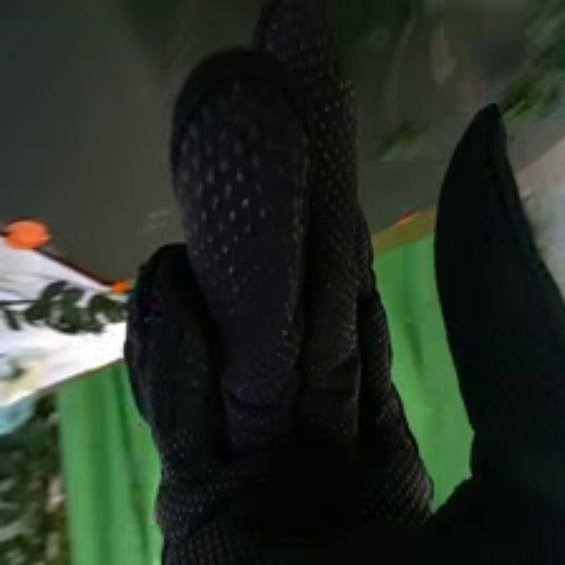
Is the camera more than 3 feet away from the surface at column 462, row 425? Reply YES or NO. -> YES
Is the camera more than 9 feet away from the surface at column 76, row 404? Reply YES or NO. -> NO
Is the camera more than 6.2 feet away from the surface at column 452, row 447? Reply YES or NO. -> NO
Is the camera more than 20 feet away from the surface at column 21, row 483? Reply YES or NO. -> NO
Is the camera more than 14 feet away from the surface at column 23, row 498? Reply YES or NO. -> NO
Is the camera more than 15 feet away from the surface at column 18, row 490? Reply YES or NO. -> NO
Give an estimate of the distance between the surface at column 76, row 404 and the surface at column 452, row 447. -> around 5.5 feet
